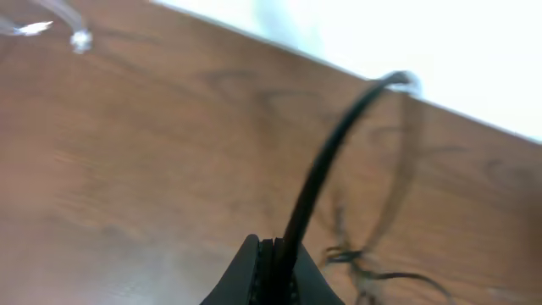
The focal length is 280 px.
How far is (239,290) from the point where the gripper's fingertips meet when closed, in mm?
36

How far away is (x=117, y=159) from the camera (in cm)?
38.0

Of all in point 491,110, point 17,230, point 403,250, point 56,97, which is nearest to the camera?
point 17,230

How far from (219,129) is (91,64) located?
20.7cm

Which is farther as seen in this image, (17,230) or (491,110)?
(491,110)

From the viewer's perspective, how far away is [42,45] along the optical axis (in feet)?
1.273

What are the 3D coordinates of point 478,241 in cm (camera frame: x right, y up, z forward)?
(36.5, -15.6, 48.2)

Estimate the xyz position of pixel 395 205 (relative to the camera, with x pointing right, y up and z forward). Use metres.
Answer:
(0.206, -0.088, 0.460)

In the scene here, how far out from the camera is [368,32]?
39.4 centimetres

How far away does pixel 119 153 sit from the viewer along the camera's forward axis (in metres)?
0.383

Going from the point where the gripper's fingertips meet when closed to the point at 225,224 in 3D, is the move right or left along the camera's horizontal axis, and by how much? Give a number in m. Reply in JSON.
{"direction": "left", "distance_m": 0.067}

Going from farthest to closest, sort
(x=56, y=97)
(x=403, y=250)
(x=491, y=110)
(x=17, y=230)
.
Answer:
(x=491, y=110) > (x=403, y=250) > (x=56, y=97) > (x=17, y=230)

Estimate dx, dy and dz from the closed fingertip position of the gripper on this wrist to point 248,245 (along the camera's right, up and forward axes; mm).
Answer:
(-6, 6, -13)

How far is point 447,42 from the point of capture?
37.5 centimetres

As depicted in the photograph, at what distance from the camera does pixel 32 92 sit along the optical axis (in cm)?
37.3

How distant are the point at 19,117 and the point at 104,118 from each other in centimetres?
10.3

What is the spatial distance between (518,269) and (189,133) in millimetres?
617

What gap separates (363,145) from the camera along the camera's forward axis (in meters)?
0.470

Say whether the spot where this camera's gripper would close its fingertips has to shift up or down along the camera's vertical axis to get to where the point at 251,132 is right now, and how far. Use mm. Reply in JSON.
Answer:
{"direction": "up", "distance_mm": 65}

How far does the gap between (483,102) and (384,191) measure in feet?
0.791

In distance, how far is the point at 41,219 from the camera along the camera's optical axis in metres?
0.346

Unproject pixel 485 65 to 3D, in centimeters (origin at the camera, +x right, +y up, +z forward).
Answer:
(31.1, 12.7, 39.8)

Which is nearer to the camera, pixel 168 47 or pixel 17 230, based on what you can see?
pixel 17 230

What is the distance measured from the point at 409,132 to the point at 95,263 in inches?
20.79

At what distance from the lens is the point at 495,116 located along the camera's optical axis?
0.512 metres

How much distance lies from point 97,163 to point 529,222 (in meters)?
0.748

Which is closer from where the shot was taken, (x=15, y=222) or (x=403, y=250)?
(x=15, y=222)
